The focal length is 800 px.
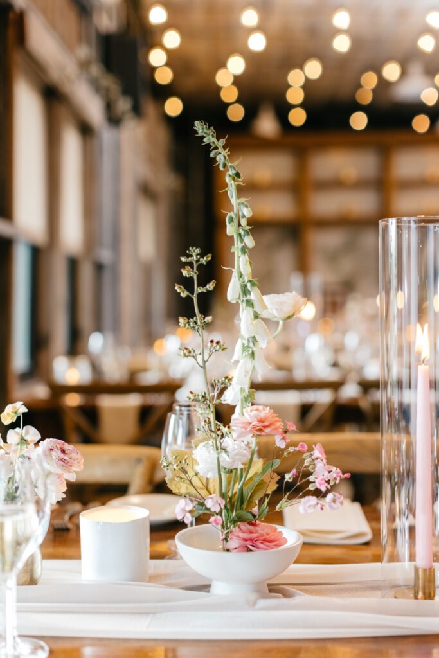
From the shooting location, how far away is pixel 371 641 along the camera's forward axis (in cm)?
91

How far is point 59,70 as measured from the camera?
13.6 ft

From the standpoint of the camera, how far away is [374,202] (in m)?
9.26

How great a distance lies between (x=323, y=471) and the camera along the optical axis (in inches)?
37.4

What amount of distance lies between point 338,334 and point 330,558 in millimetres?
5067

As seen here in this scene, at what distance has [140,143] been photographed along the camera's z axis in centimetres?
711

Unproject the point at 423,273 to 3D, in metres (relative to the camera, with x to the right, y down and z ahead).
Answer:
(0.27, -0.07, 1.04)

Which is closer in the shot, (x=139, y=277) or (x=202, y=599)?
(x=202, y=599)

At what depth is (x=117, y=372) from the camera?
14.6ft

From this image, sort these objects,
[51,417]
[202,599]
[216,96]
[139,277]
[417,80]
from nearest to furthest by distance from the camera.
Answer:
[202,599] → [51,417] → [417,80] → [139,277] → [216,96]

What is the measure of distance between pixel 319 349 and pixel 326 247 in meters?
4.47

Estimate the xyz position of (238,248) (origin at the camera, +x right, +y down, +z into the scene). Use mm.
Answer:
(22, -96, 951)

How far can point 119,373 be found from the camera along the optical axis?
14.7 feet

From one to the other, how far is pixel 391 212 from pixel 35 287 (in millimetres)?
5749

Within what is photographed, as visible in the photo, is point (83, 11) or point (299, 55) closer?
point (83, 11)

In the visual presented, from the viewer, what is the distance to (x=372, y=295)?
9.35 metres

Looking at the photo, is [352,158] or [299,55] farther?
[352,158]

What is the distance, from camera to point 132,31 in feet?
20.5

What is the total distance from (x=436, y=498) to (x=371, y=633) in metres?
0.20

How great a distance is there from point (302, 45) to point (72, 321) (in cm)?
366

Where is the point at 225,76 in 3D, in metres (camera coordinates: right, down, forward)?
(0.06, -2.30, 7.23)

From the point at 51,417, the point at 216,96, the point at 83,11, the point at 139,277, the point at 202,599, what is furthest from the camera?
the point at 216,96

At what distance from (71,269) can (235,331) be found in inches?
52.8
